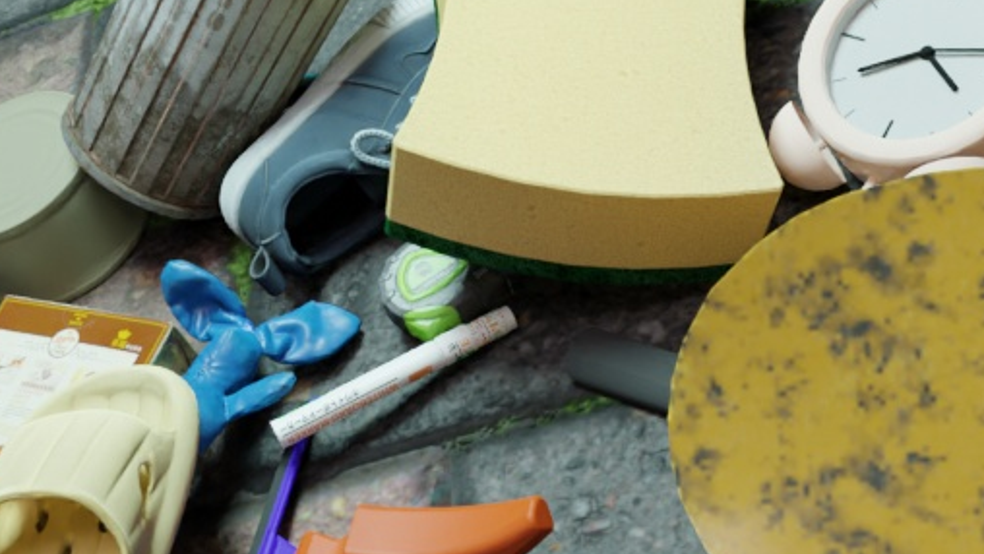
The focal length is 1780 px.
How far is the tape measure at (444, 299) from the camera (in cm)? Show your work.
Opposite edges: (380, 290), (508, 290)
Actual size: about 7.2 cm
Apparent size = 508 - 380 = 128 px
Distance = focal length * actual size / apparent size = 1780 * 7.2 / 128 = 100.1 cm
